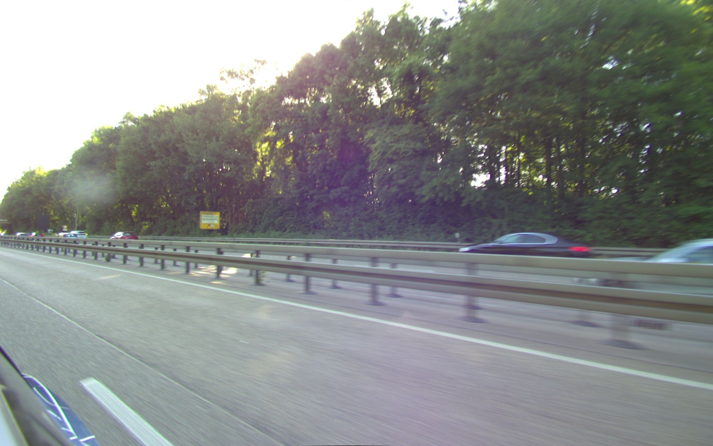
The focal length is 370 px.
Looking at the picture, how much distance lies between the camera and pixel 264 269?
9.12 m

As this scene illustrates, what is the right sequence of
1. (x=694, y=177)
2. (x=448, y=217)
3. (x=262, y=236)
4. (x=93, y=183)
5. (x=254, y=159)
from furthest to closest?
(x=93, y=183)
(x=254, y=159)
(x=262, y=236)
(x=448, y=217)
(x=694, y=177)

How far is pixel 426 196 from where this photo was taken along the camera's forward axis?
22.4 meters

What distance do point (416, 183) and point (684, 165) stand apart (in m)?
14.5

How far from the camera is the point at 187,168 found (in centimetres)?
4250

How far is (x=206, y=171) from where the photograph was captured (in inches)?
1598

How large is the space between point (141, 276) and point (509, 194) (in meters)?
19.8

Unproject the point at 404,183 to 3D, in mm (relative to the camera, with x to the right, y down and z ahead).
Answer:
(3496, -2406, 24229)

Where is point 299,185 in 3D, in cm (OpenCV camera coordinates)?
(-469, -317, 3358)

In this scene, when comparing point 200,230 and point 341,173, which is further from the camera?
point 200,230

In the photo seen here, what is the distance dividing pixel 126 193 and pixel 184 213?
7.89 metres

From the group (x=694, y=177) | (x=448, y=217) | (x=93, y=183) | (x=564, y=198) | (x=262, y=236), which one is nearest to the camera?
(x=694, y=177)

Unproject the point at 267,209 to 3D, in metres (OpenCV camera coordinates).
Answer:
(-9.05, -1.30, 40.14)

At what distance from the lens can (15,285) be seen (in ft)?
33.6

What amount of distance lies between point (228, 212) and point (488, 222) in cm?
3592

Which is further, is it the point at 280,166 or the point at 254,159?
the point at 254,159

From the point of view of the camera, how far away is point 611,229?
18.4 meters

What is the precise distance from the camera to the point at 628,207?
17708 mm

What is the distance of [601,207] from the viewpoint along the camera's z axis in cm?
1853

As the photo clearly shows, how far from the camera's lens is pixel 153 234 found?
56873mm

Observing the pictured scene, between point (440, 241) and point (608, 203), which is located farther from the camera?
point (440, 241)

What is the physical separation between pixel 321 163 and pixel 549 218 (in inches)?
682

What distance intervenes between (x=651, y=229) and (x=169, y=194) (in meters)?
58.6
